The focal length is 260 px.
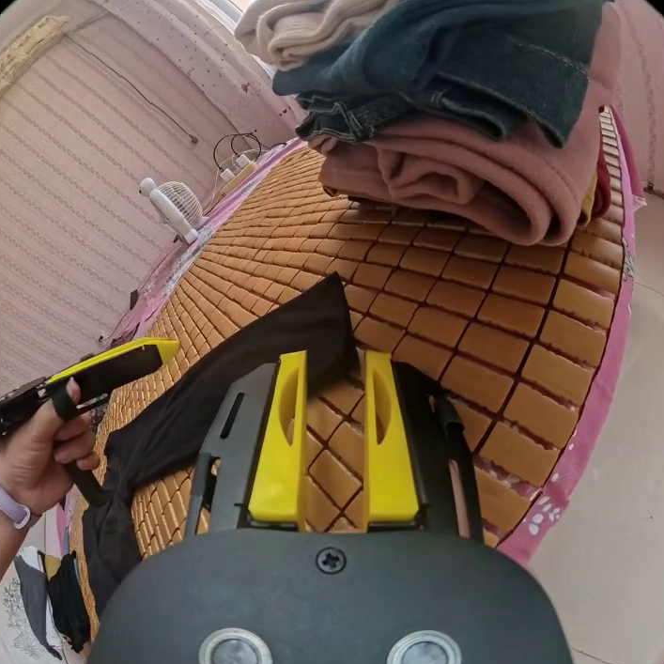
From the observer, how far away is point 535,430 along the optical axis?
0.090m

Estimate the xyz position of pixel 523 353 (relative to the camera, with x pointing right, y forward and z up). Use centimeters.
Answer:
(9.4, 10.9, -0.9)

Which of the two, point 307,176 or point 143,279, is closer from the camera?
point 307,176

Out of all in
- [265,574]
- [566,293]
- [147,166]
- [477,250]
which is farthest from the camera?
[147,166]

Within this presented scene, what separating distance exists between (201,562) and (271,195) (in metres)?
0.611

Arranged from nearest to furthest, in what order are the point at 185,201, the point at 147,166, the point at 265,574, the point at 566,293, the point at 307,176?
the point at 265,574, the point at 566,293, the point at 307,176, the point at 185,201, the point at 147,166

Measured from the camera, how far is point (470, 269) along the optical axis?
15.1cm

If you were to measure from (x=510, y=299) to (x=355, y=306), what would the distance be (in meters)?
0.107

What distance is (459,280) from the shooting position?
0.502 feet

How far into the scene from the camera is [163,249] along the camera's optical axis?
4.415 ft

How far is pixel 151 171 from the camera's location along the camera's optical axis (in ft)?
4.029

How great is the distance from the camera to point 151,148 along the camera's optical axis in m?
1.167

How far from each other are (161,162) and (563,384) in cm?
195.0

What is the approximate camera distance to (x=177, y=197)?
78.9cm

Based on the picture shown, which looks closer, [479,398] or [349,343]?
[479,398]

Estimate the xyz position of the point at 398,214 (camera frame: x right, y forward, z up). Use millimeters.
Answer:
(60, 223, 107)

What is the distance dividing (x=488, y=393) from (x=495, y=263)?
0.267 feet

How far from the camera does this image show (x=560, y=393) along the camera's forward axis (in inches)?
3.54

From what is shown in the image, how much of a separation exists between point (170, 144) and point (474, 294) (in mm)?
1915

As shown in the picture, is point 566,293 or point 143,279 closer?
point 566,293

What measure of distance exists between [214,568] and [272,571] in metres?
0.012

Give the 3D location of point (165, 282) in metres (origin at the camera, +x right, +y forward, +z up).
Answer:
(-0.607, 0.851, 0.191)

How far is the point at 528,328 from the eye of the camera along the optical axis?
11.3 centimetres
